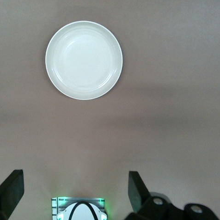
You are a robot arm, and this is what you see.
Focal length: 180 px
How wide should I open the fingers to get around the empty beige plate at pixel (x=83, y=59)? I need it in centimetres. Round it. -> 20 centimetres
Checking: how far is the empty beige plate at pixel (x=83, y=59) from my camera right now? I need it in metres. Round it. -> 0.47 metres
